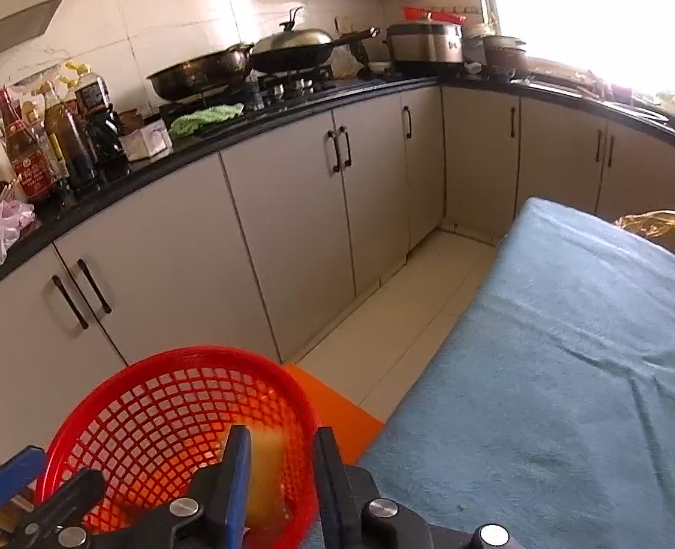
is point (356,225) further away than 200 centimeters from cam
No.
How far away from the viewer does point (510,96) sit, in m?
Roughly 1.27 meters.
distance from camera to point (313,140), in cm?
Roughly 95 centimeters.
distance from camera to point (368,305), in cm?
Roughly 141 centimeters.
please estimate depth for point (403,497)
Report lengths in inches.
Roughly 6 inches.
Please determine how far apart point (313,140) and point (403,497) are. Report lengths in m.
Roughly 0.93 meters.
